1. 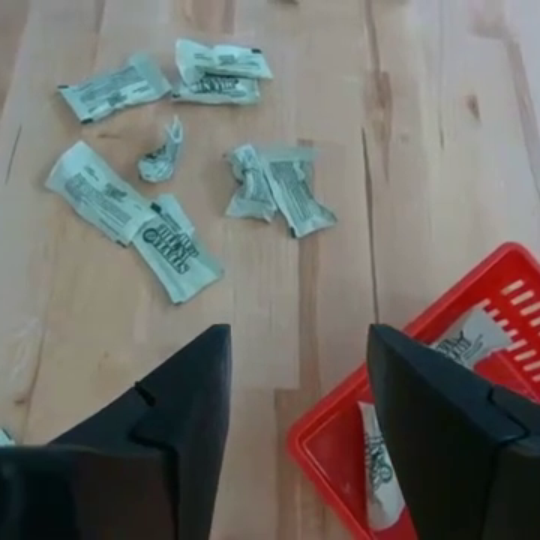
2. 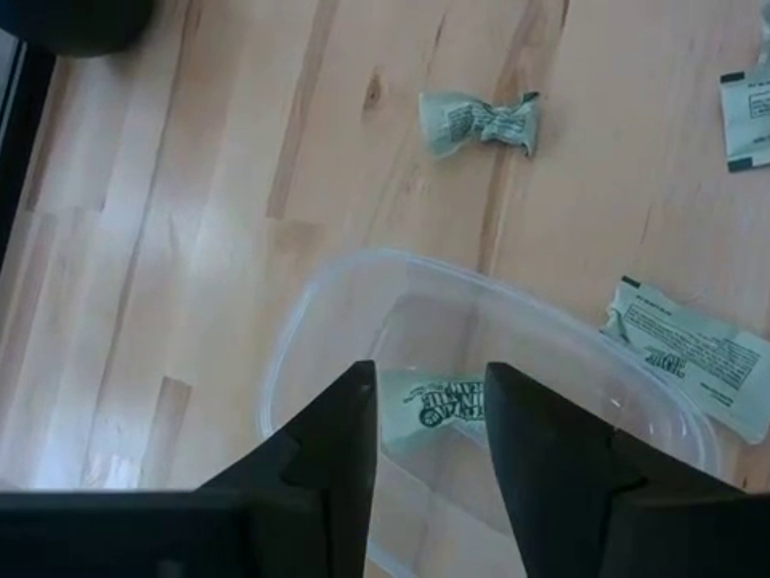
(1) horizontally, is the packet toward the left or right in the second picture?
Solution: right
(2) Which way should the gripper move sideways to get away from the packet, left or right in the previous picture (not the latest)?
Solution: right
